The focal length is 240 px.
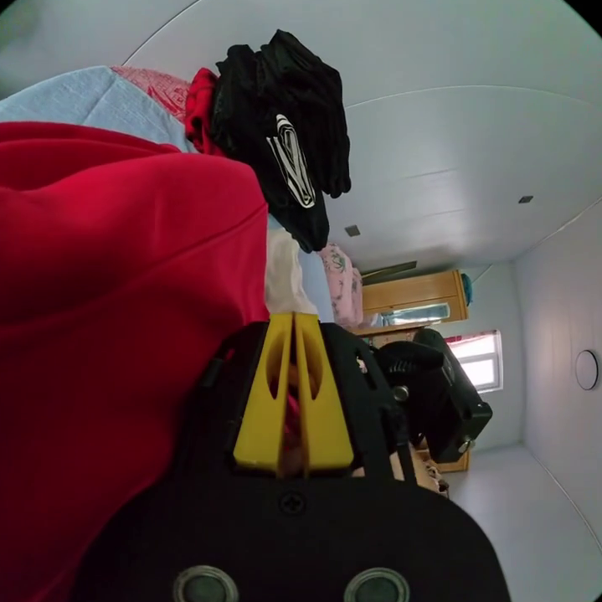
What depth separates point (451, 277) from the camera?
2381 millimetres

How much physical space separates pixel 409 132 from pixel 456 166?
38.4cm

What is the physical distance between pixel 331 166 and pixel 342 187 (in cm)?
9.2

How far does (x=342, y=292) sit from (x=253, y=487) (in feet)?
5.341

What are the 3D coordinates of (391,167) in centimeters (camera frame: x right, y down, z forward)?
(42.8, -63.6, 98.7)

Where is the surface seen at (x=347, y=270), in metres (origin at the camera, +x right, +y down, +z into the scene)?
(0.340, -0.226, 1.702)

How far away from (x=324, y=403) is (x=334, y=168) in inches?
22.55

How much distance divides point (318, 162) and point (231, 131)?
20.8 cm

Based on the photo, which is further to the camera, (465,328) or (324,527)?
(465,328)

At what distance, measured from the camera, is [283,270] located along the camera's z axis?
44.7 centimetres

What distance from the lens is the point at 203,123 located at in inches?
15.74

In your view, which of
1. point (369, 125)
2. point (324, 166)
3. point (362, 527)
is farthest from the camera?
point (369, 125)

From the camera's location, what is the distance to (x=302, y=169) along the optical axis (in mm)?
506

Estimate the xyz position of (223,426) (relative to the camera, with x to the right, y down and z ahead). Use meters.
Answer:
(-0.024, 0.038, 0.064)

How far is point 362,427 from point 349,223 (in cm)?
150.2

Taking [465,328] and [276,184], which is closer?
[276,184]

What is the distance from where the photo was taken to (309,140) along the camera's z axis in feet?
1.438

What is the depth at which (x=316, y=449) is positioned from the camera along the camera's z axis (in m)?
0.062

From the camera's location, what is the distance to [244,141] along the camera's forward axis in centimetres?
42.0

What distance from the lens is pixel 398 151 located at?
35.17 inches

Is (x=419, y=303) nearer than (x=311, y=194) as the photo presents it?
No

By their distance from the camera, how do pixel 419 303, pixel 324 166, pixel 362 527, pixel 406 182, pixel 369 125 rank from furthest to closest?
1. pixel 419 303
2. pixel 406 182
3. pixel 369 125
4. pixel 324 166
5. pixel 362 527

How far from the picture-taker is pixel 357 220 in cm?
141.1
